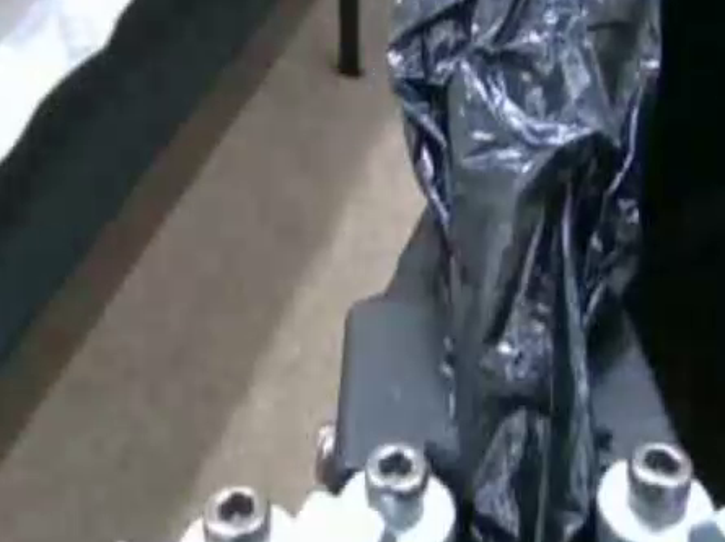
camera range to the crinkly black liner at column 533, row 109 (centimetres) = 11
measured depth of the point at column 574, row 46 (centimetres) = 11
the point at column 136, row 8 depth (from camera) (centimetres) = 46
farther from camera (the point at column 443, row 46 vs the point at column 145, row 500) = point at column 145, row 500
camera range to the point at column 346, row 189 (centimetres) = 86
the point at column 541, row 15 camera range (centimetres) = 11
